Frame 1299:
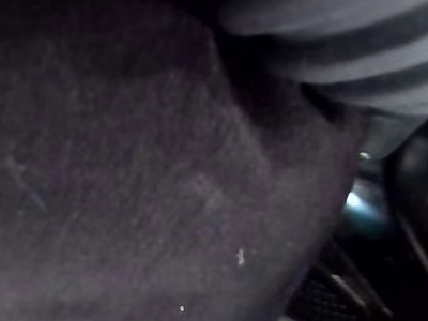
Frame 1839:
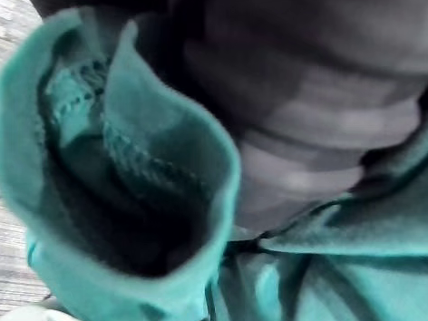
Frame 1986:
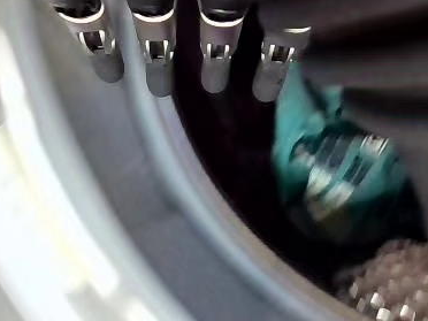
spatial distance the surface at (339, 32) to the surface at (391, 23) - 1 centimeter
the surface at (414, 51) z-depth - 6 centimeters
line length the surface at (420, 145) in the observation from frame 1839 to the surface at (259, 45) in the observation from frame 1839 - 4 centimeters
